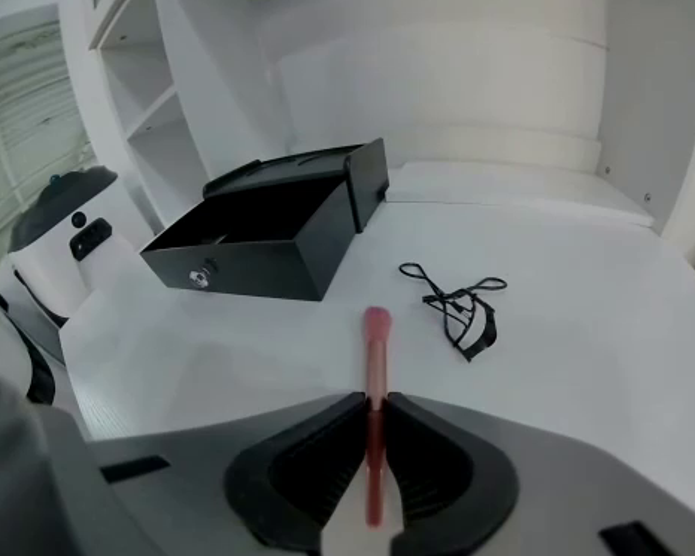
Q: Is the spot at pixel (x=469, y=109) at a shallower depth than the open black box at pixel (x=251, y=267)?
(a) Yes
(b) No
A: b
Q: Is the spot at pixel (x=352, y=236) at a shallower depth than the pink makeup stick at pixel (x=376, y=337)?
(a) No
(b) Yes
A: a
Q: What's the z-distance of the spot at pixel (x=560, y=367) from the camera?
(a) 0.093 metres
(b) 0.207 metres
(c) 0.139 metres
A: a
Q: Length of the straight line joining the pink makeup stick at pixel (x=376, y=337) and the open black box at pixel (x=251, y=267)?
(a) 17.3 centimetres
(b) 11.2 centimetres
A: b
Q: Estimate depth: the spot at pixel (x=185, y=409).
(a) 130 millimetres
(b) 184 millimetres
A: a
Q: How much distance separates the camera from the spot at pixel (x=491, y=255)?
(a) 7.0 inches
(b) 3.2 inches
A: a
